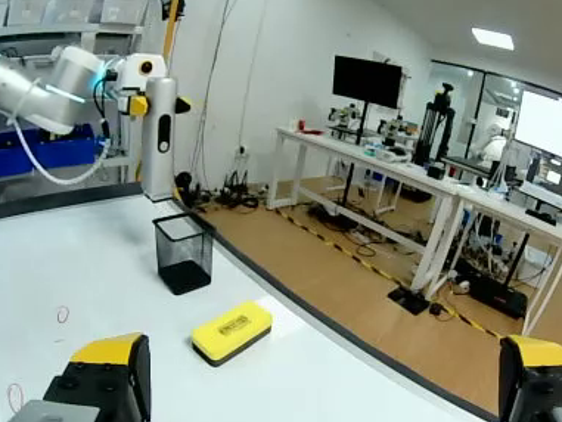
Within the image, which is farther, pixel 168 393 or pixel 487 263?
pixel 487 263

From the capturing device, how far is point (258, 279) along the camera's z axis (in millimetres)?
520

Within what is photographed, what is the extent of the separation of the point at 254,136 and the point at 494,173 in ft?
7.715

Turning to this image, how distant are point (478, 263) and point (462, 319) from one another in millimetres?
910

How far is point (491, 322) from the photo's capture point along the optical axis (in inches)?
62.11

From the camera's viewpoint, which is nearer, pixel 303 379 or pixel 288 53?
pixel 303 379

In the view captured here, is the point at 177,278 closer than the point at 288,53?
Yes

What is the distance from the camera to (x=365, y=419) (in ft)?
0.918

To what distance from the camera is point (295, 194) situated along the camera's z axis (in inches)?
118.32

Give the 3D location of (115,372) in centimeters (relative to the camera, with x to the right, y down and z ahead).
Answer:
(-4.7, 4.3, 6.8)

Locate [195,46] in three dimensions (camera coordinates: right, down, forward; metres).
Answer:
(-0.767, -1.372, 2.309)

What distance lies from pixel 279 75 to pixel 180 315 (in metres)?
3.044

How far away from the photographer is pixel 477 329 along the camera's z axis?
4.980 feet

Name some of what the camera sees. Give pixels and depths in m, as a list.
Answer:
- eraser (233, 328): 0.368 m
- probe (158, 140): 0.425 m
- cup (186, 251): 0.435 m

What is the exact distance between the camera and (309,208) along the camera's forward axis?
9.949 feet

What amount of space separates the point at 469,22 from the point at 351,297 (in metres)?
3.993

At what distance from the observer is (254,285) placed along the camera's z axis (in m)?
0.502

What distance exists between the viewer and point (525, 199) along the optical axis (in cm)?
150.6
